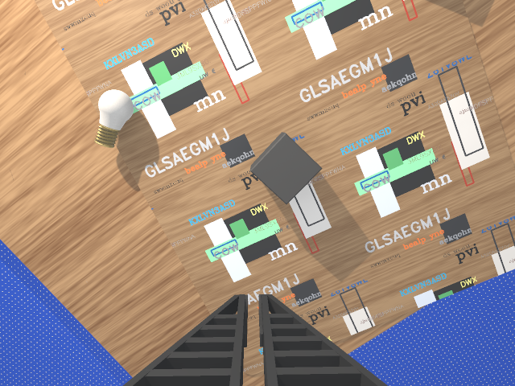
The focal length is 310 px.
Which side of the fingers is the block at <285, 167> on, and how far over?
Roughly 2.6 centimetres to the right for the block at <285, 167>.
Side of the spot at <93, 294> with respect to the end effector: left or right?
The answer is left.
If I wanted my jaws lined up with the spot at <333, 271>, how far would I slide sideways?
8.1 centimetres to the right to line up with the spot at <333, 271>.
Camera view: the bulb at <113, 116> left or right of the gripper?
It's left for the bulb at <113, 116>.
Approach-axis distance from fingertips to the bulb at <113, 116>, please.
About 16.9 centimetres.
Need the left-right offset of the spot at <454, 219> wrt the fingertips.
Something like 19.5 centimetres to the right.
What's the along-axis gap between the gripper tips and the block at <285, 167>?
About 15.0 centimetres along the axis.
